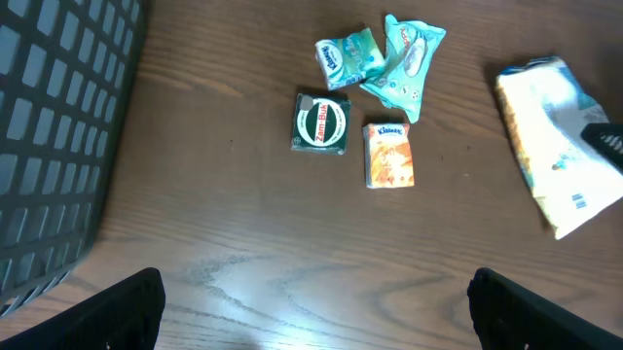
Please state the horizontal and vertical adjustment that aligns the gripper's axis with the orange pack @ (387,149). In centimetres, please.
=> right 8.3 centimetres; down 5.8 centimetres
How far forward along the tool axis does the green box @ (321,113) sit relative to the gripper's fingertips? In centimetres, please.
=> 28.6 centimetres
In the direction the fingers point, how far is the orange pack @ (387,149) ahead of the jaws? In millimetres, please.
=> 263 millimetres
